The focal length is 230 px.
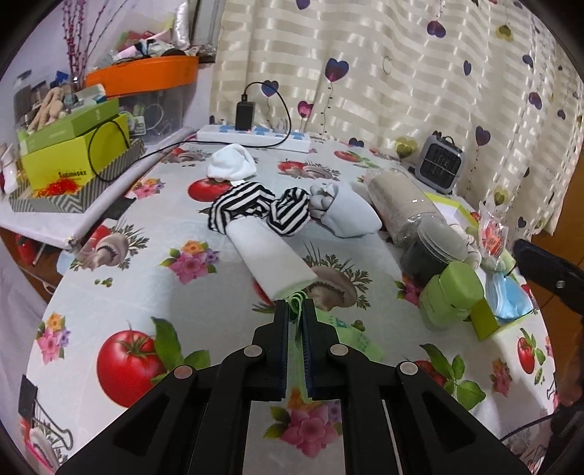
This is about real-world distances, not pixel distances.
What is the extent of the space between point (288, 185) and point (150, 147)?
1.153 feet

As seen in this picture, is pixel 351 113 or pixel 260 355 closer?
pixel 260 355

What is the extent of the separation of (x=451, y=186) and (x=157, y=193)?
63.8 centimetres

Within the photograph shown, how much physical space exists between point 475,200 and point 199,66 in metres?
0.916

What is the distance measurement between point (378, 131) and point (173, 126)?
0.559 metres

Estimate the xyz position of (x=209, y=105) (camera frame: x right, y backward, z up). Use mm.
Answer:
(-227, -500, 392)

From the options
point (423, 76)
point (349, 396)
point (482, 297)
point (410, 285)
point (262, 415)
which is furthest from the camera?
point (423, 76)

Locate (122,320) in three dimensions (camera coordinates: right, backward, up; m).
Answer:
(-0.144, -0.145, -0.062)

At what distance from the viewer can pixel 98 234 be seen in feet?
0.662

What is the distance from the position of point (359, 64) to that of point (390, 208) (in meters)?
0.408

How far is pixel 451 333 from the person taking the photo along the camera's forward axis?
0.189 m

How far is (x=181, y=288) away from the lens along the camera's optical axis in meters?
0.182

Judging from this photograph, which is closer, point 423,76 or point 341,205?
point 341,205

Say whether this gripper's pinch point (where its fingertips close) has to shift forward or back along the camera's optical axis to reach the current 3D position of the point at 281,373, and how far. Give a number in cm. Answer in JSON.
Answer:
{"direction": "back", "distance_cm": 6.4}

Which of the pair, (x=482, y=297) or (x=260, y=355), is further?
(x=482, y=297)

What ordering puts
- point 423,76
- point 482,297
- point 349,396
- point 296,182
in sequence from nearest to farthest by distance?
point 349,396, point 482,297, point 296,182, point 423,76

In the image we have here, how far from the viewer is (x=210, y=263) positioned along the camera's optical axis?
20.8 centimetres

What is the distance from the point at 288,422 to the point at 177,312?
122mm

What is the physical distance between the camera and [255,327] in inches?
6.73

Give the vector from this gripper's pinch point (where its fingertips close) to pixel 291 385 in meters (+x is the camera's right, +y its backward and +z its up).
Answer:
(0.000, -0.011, -0.064)

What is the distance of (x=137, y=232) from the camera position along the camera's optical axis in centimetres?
21.7

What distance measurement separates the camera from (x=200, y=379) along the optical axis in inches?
2.56

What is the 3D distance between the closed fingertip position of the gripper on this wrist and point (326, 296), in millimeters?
80

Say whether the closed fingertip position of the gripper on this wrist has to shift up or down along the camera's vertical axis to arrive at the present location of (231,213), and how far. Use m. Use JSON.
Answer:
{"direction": "up", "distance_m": 0.072}

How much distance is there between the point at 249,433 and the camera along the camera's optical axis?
11.0cm

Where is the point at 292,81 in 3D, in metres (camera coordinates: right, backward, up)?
(0.001, -0.448, 0.414)

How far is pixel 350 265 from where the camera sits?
23.8 cm
